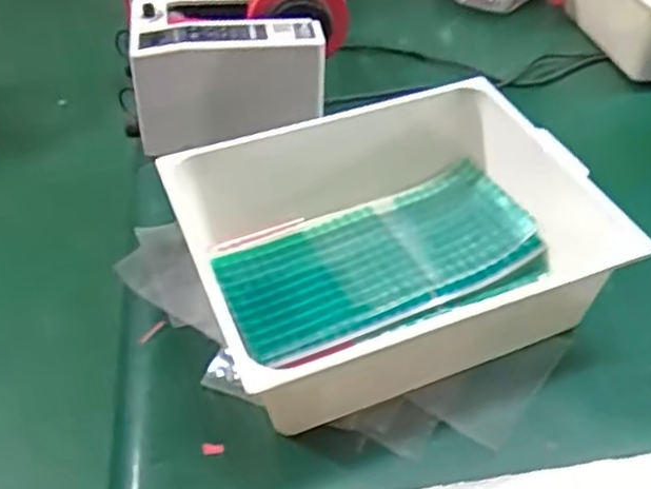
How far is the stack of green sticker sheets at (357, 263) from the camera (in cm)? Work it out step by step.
Opposite edges: (233, 324), (528, 211)
Physical span: about 31.5 cm
Apparent span = sqrt((528 - 233)^2 + (324 - 211)^2) = 316 px
Focal length: about 710 px
Distance from the camera = focal length * physical span / apparent span = 710 * 31.5 / 316 = 70.8 cm
